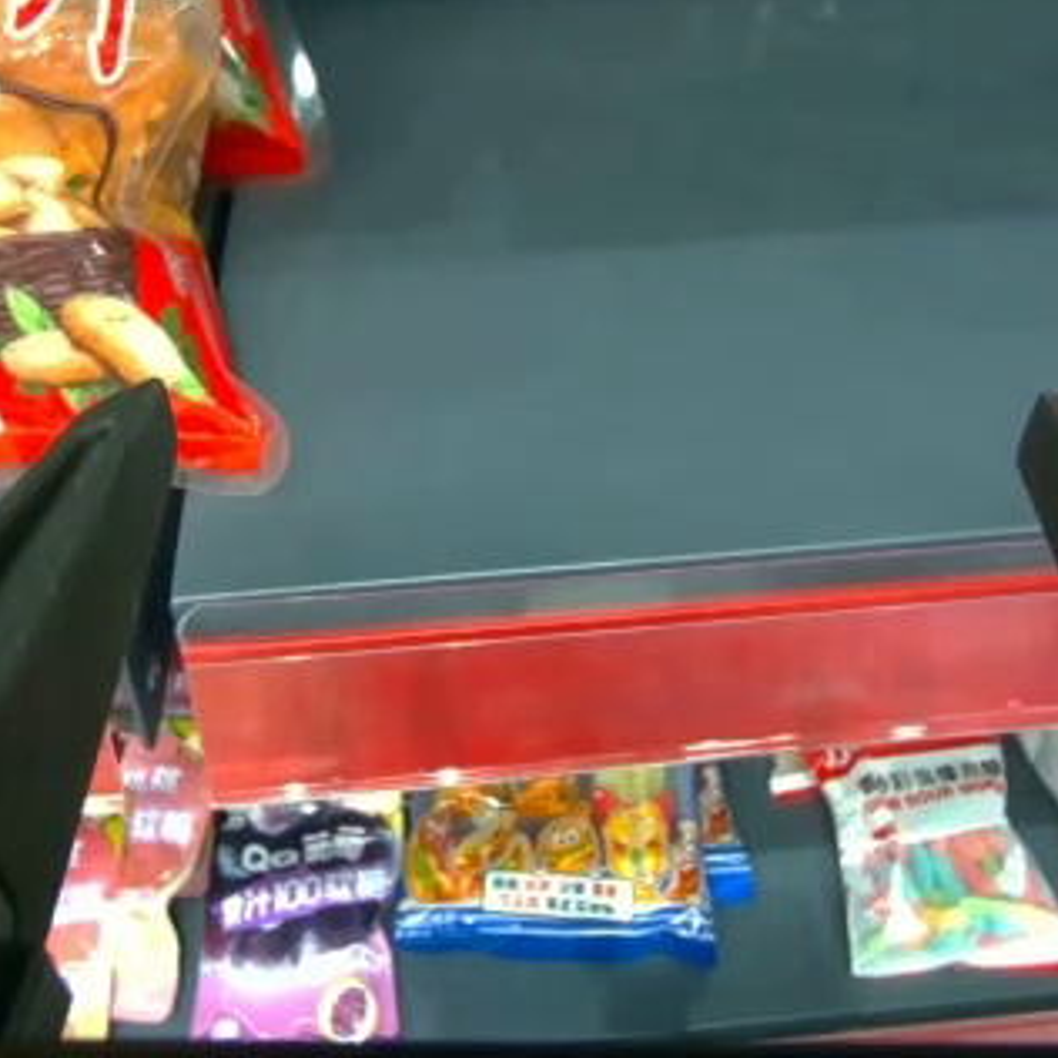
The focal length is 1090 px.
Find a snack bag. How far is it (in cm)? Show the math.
Location: (550, 858)
Opposite edges: (410, 865), (701, 865)
Span in the image = 701 - 410 = 291 px
Real span ≈ 14.6 cm
Distance = focal length × real span / span in the image = 1090 × 14.6 / 291 = 54.7 cm
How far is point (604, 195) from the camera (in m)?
0.329
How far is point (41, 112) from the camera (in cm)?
24.2
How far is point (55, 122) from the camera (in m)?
0.242
